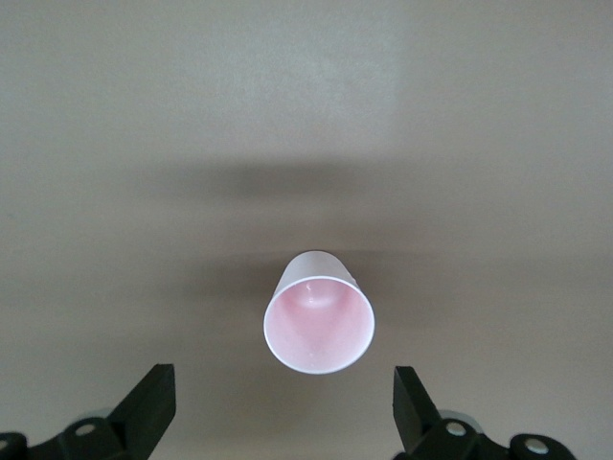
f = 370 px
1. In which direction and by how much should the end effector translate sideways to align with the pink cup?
Something like 18 mm to the right.
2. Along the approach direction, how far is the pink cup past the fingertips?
I'd say 163 mm.
